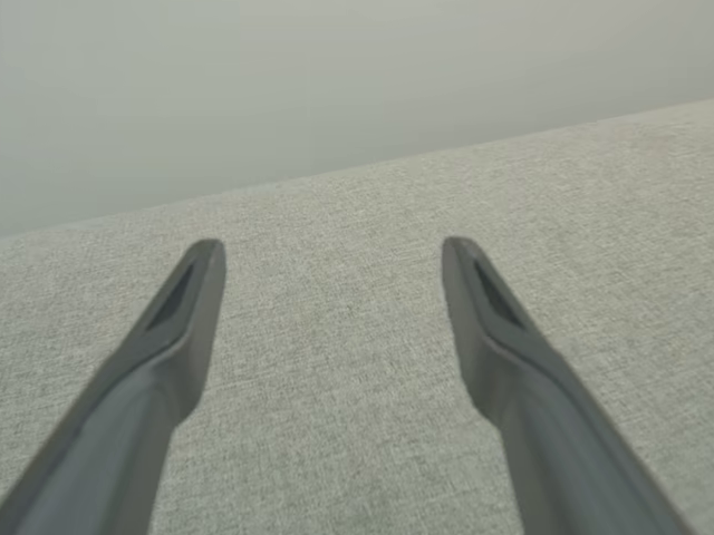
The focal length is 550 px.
Input: Distance of pixel (55, 133) relative to pixel (500, 27) in cm?
Output: 46.2 cm
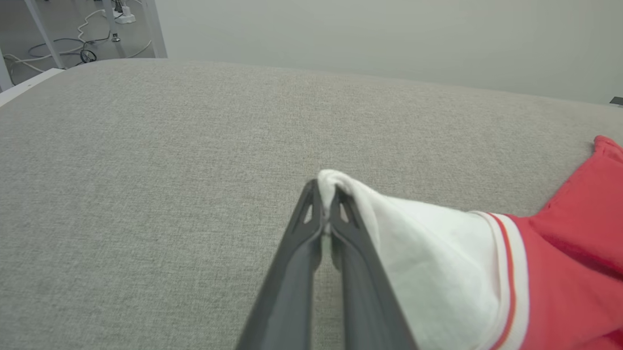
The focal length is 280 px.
Input: Distance of pixel (34, 334) relative to pixel (32, 52) in cm?
Output: 165.3 cm
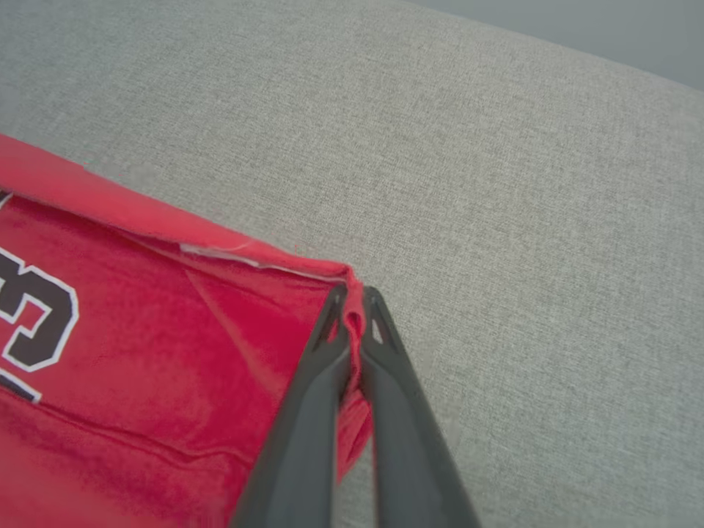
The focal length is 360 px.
Input: Distance of pixel (196, 419) relative to pixel (480, 313) in cm?
Output: 13.9 cm
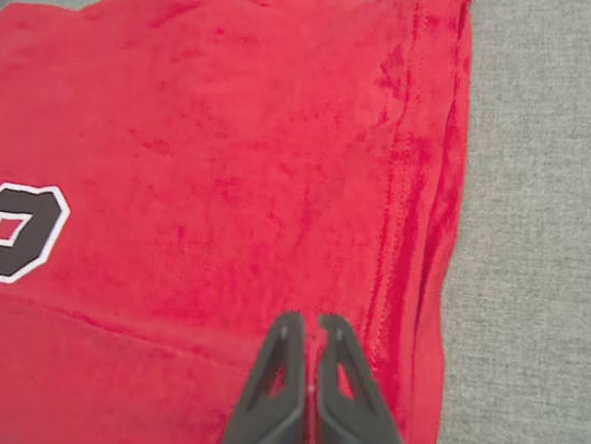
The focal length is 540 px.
Input: Distance of pixel (293, 198) relative to pixel (571, 102) in cm?
Output: 10.9 cm
